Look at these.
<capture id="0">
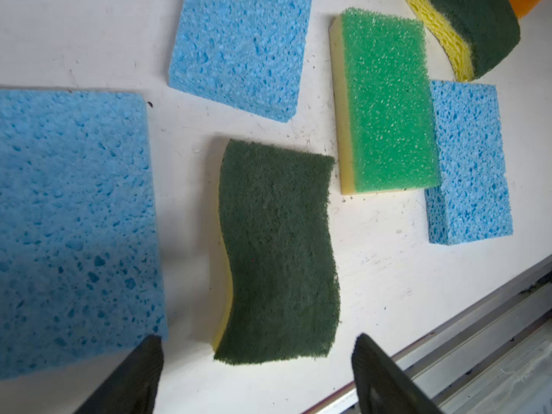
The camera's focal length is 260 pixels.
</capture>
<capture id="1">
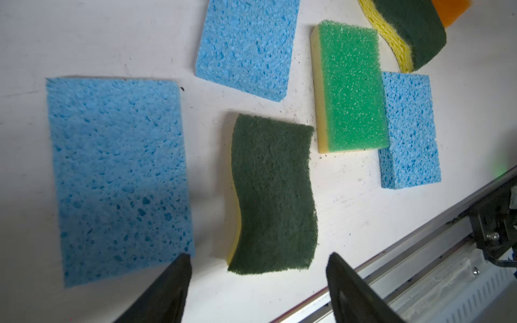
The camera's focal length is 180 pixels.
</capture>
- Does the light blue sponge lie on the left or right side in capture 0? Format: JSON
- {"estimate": "left"}
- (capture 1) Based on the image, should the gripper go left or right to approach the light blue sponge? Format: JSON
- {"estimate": "left"}
